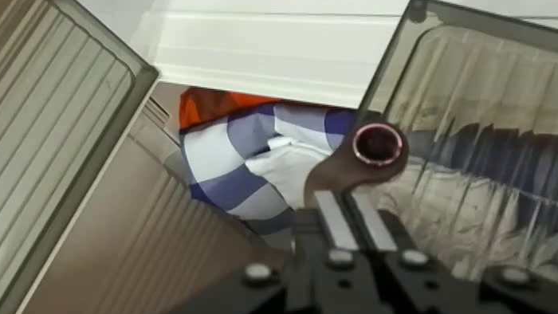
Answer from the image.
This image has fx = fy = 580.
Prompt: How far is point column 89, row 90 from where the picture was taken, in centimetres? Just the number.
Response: 36.3

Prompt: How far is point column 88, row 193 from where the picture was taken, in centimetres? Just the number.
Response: 36.1

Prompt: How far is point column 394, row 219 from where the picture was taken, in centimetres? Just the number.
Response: 15.0

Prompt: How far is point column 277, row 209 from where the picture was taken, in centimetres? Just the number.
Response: 50.1

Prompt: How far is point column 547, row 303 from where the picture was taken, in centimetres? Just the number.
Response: 11.7

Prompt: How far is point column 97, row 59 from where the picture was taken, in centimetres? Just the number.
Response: 36.5

